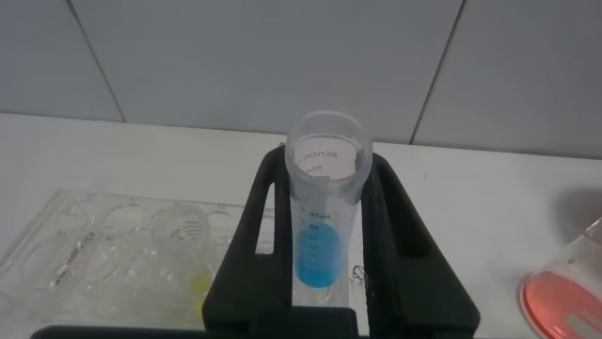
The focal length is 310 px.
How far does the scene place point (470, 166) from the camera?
0.385 m

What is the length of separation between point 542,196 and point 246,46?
380mm

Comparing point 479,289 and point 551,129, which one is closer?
point 479,289

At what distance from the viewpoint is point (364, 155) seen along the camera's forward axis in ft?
0.367

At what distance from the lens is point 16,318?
248mm

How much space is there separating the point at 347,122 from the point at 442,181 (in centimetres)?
29.4

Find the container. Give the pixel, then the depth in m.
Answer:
(567, 294), 0.267 m

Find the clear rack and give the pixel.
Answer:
[94,250]

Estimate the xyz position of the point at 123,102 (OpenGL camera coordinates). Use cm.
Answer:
(-23.4, 9.4, -40.5)

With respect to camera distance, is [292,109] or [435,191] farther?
[292,109]

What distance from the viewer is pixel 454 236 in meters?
0.311

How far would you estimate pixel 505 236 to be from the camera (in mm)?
313

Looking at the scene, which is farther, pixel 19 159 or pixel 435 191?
pixel 19 159

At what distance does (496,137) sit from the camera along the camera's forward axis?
39.1 cm

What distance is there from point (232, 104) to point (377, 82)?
0.182m

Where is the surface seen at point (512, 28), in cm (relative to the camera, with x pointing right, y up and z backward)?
(21.0, 14.2, -29.7)

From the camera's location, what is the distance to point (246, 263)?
7.8 cm

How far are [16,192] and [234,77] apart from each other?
278mm

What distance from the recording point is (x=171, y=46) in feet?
1.132
